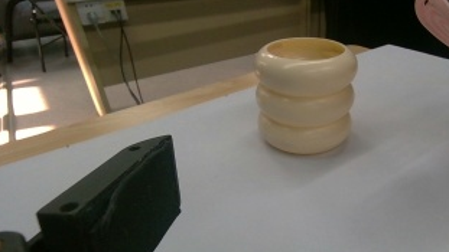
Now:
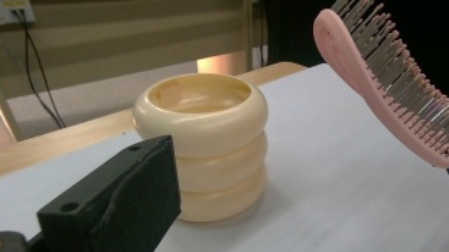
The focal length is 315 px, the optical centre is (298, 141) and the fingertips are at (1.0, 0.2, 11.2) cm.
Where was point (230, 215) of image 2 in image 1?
[322, 150]
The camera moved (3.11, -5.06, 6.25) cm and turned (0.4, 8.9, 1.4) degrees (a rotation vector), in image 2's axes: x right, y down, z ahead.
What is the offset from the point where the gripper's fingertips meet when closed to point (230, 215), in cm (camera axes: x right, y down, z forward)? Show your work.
In image 1: (322, 150)
Lens distortion: small
Corrected for the turn = (322, 150) rotated by (-0.4, -8.9, -1.4) degrees = (273, 152)
Parallax in y = 152 - 215 = -63 px
Pixels from centre = 152 - 141 = 11 px
Depth = (focal length · move down - pixels from centre · move ahead) / parallax = (315 · (-5.06) - 11 · 6.25) / (-63) = (-1593.9 - 68.75) / (-63) = -1662.65 / (-63) = 26.4 cm
Right of the camera = (x - centre x) · depth / focal length = (230 - 298) · 26.4 / 315 = -5.7 cm
Down from the camera = (y - centre y) · depth / focal length = (215 - 141) · 26.4 / 315 = 6.2 cm
Offset = (right, down, depth) - fingertips = (-5.7, 6.2, 26.4) - (1.0, 0.2, 11.2) = (-6.7, 6.0, 15.2) cm
Between the fingers? no
